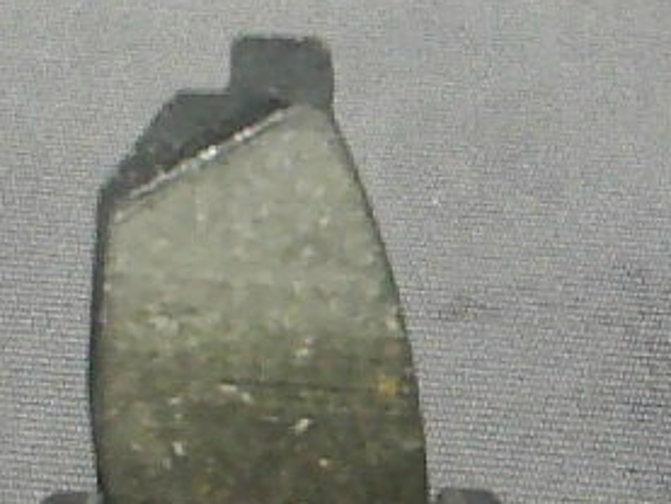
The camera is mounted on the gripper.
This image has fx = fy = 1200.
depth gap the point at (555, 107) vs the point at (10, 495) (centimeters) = 8.3
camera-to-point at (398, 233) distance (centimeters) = 36.3
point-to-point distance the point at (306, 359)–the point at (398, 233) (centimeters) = 24.5
